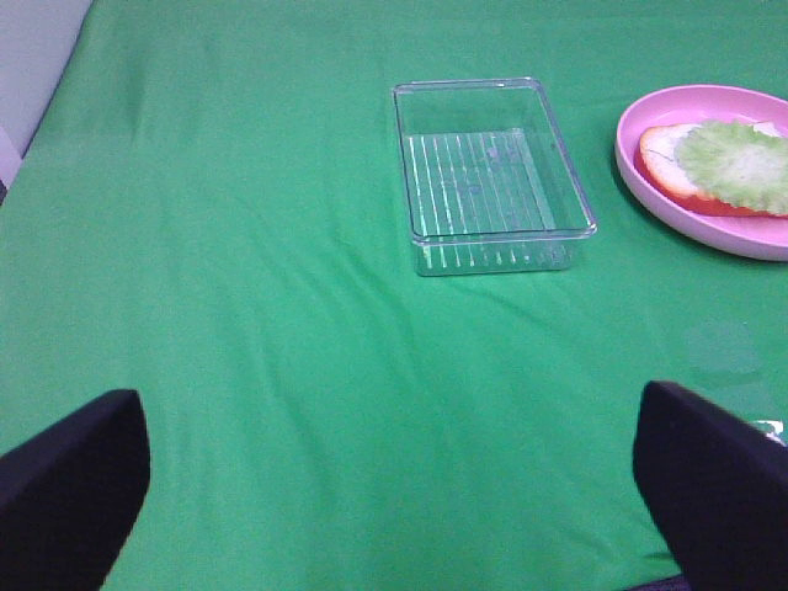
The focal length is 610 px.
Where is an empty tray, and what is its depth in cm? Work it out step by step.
Pixel: (574, 185)
Opposite edges: (405, 186), (572, 165)
Apparent size = √((572 - 405)² + (186 - 165)²) = 168 px
Actual size ≈ 14.0 cm
Depth = focal length × actual size / apparent size = 610 × 14.0 / 168 = 50.8 cm
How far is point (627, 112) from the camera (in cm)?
54.9
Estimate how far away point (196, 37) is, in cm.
67.9
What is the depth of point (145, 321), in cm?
43.6
